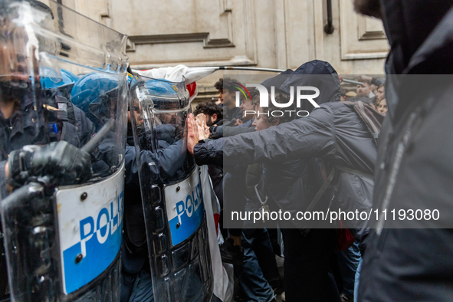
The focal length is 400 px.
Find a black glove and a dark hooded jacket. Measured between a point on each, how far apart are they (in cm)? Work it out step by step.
Black glove: pixel (50, 163), depth ≈ 104.6 cm
Dark hooded jacket: pixel (310, 139), depth ≈ 180.4 cm
Gap in the image plane ≈ 85.6 cm
Depth gap = 180.4 - 104.6 = 75.8 cm
Straight-line distance = sqrt(gap in the image plane^2 + depth gap^2) = sqrt(85.6^2 + 75.8^2) = 114.3 cm
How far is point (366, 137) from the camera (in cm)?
178.0
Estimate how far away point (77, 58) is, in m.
1.171
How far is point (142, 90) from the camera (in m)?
1.523
